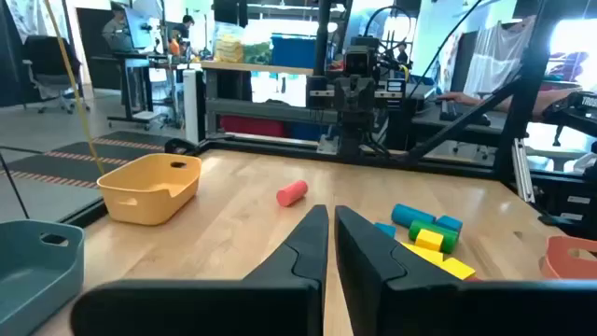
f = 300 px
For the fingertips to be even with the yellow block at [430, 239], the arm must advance 9.5 in.
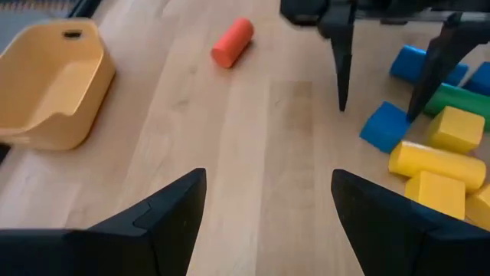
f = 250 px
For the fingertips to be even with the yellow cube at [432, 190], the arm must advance 2.5 in.
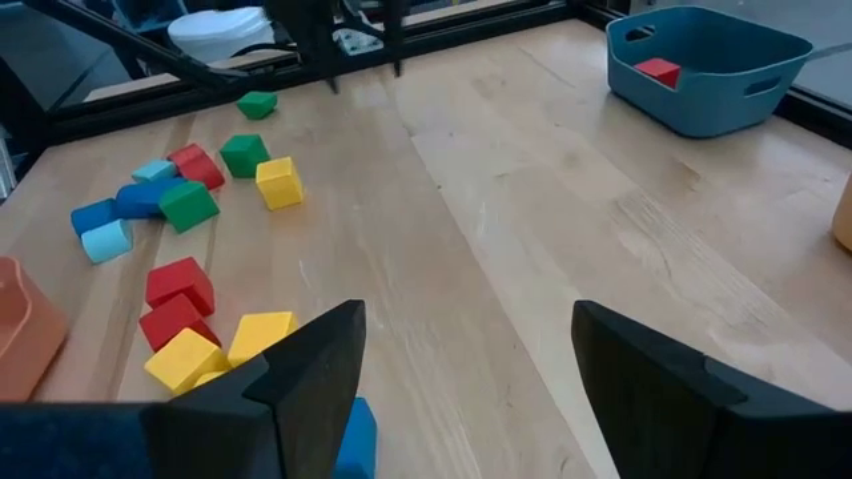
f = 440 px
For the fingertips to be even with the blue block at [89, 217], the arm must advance 9.9 in.
